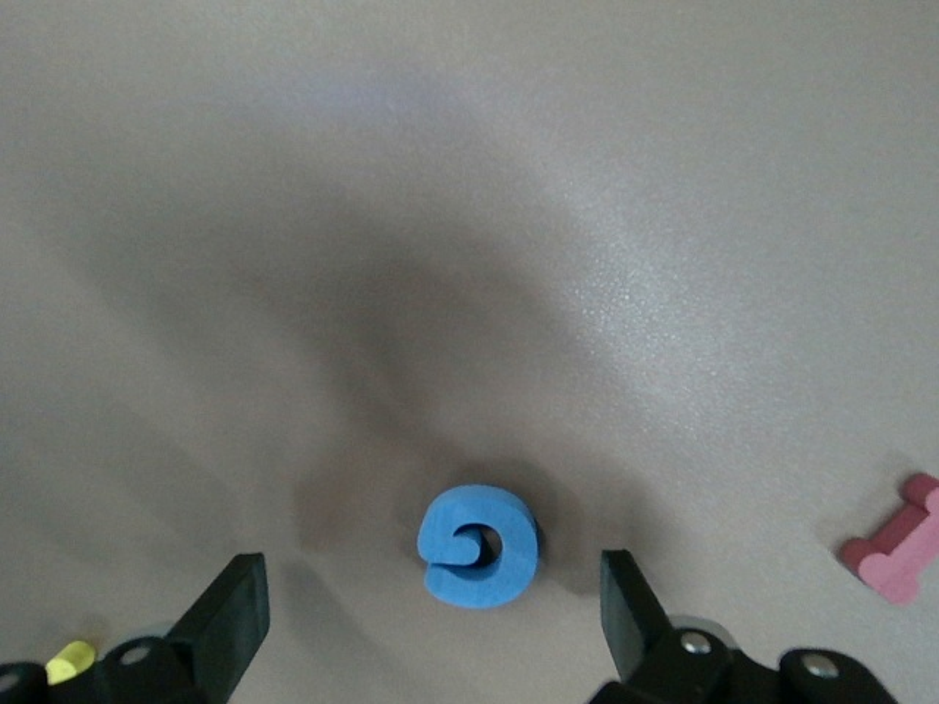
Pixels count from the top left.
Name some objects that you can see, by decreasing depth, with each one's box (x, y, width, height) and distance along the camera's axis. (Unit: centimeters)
- blue foam number: [418, 485, 120, 124]; 14.5 cm
- red bone-shaped toy: [839, 474, 100, 130]; 14.2 cm

